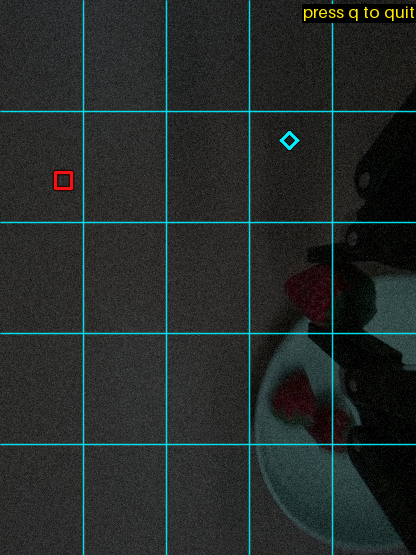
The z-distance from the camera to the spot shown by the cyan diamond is 9.1 inches.
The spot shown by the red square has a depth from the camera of 8.4 inches.
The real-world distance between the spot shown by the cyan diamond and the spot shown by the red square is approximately 6.0 inches.
